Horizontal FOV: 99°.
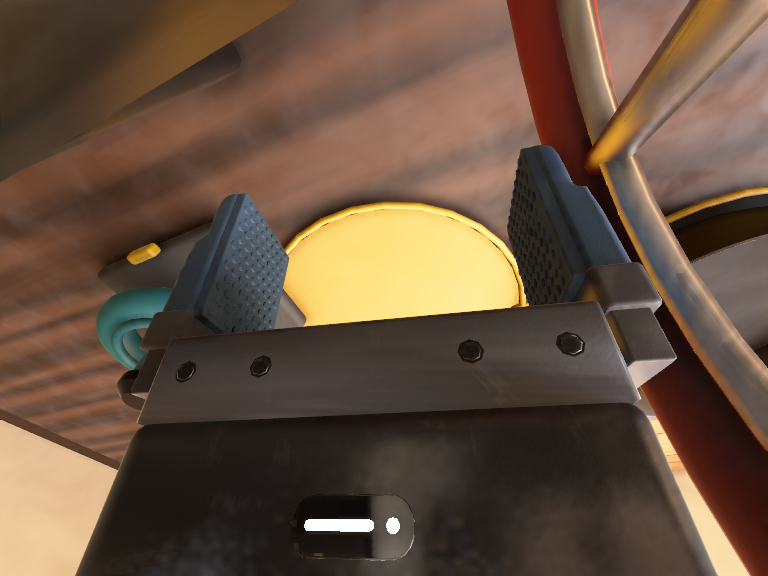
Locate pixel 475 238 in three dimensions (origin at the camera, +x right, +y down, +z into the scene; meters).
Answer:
(0.081, -0.044, 0.289)

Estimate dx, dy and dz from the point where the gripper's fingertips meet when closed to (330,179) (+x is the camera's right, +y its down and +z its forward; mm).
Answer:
(-43, -58, 136)

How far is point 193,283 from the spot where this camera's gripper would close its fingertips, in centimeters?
7.0

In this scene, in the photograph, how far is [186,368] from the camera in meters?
0.072

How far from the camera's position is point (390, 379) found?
0.205 feet

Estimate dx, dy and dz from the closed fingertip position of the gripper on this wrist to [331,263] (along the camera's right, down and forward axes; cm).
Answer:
(-5.0, 0.6, 18.4)

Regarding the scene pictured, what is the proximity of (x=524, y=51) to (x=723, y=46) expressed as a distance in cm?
8.4

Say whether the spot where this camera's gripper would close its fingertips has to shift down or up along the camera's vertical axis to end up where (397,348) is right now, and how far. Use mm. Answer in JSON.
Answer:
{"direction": "down", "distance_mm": 42}

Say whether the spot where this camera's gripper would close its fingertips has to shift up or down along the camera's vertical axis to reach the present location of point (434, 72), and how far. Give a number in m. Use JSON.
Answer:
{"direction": "up", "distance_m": 0.111}

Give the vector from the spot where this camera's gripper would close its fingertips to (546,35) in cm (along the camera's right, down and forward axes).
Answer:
(5.8, -6.1, -1.1)

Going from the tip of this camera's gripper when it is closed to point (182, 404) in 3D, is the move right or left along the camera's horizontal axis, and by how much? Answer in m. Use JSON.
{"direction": "left", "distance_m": 0.042}

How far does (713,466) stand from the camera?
0.082 metres

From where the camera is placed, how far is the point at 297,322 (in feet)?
1.153

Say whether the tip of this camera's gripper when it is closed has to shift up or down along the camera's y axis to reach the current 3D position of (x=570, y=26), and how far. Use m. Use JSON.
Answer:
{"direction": "up", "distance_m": 0.054}

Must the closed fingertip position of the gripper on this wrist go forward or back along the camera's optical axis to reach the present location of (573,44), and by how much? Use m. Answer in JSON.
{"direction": "back", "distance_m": 0.022}

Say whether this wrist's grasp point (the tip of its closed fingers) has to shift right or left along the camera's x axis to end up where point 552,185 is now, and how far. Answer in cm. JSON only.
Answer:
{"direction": "right", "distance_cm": 4.7}

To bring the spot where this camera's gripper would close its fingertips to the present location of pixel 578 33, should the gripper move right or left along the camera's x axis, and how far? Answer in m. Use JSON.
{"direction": "right", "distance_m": 0.061}

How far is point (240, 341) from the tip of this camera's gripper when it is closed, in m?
0.076
